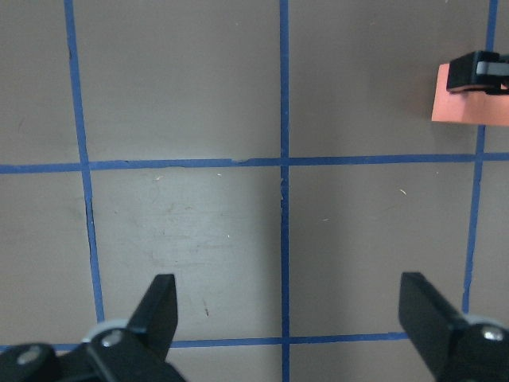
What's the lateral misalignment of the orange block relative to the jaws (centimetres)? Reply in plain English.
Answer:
Centering the tool tip on the orange block calls for a sideways translation of 19.6 centimeters to the right.
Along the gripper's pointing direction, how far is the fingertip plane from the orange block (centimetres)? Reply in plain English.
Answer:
Along where the gripper points, the separation between its tips and the orange block is 23.8 centimeters.
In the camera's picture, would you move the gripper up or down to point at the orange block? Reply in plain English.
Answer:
In my own camera frame, to point at the orange block I have to go up.
